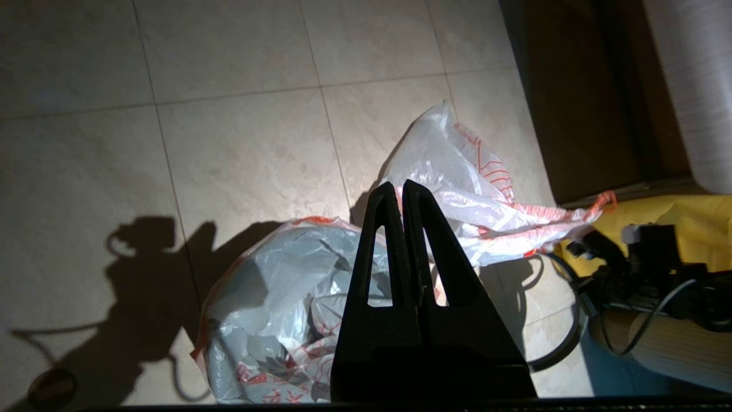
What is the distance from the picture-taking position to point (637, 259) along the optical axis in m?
0.460

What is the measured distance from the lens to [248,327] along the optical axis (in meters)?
0.444

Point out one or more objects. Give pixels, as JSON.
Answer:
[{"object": "limp new bag", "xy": [457, 183]}, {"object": "full trash bag", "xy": [274, 298]}, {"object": "big yellow bag", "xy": [686, 212]}]

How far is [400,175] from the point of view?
2.351ft

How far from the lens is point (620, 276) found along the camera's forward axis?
0.485 metres

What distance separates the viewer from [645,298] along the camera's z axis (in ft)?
1.472

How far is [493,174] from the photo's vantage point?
69.6 centimetres

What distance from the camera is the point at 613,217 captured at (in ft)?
2.219

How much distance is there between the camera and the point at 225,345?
16.38 inches

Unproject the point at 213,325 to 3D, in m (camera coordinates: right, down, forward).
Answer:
(-0.163, 0.121, 0.396)
